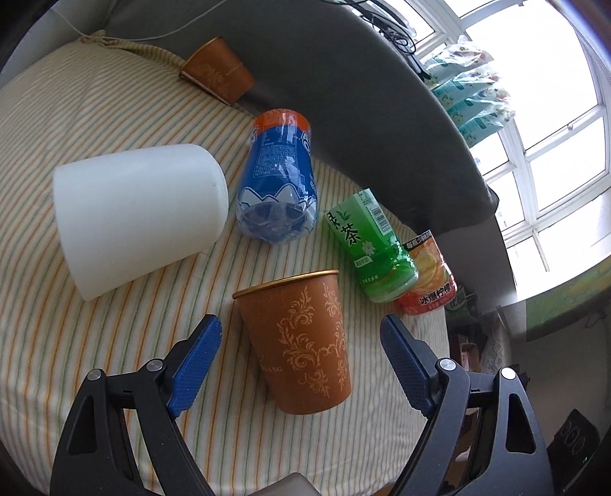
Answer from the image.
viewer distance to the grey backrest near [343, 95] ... 274 mm.
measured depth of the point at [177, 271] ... 147 mm.
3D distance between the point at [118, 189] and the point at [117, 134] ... 130 mm.
